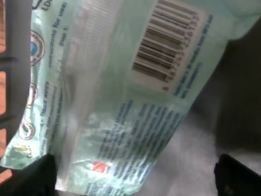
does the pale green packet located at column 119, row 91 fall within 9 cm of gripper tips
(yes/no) Yes
